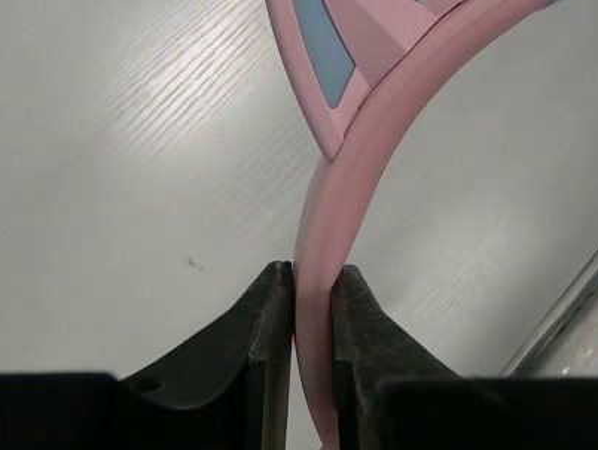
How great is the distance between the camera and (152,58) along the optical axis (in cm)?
35.5

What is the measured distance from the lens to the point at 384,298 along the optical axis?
14.19 inches

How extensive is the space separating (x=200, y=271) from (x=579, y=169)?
25.9cm

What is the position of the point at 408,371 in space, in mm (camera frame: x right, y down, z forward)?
(15, 20, 81)

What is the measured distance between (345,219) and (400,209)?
246 millimetres

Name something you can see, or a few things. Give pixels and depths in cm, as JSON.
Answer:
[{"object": "pink headband", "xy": [362, 152], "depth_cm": 12.3}]

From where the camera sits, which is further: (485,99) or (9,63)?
(485,99)

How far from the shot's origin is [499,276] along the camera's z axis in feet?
1.213

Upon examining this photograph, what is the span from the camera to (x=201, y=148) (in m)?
0.355

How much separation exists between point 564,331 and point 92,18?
0.355 metres

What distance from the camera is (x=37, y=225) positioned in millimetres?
341

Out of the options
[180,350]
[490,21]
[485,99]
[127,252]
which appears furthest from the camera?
[485,99]

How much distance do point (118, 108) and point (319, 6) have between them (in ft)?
0.848

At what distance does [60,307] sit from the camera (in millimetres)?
339

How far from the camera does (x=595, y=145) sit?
0.385 meters

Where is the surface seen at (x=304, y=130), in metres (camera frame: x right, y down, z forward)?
(0.004, -0.059, 0.363)

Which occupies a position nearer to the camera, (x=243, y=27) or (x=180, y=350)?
(x=180, y=350)

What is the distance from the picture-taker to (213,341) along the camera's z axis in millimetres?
95
